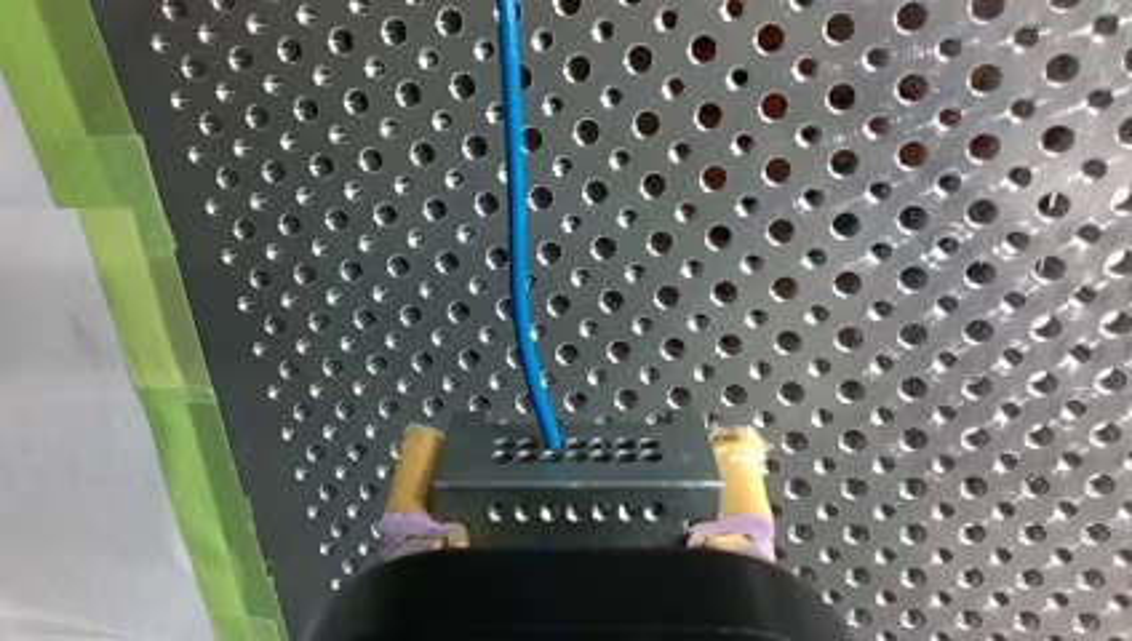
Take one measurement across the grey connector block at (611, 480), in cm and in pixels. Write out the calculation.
True span ≈ 4.0 cm
Edges: (433, 480), (722, 480)
Span in the image = 722 - 433 = 289 px
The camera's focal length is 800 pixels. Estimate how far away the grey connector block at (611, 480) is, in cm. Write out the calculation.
Distance = focal length * true span / span in the image = 800 * 4.0 / 289 = 11.1 cm
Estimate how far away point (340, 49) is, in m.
0.276
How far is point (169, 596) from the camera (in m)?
0.413
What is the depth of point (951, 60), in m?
0.237
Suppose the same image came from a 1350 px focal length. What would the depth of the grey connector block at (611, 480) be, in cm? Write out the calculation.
Distance = focal length * true span / span in the image = 1350 * 4.0 / 289 = 18.7 cm
